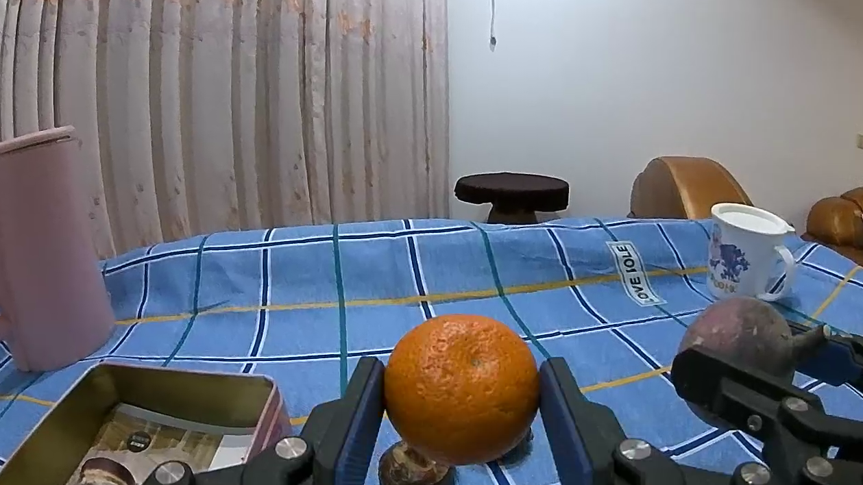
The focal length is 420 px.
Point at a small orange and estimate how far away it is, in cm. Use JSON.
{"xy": [460, 375], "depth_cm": 10.8}
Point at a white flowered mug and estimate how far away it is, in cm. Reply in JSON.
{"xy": [746, 236], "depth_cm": 37.0}
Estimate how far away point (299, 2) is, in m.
1.21
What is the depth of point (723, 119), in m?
2.12
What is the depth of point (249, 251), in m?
0.41
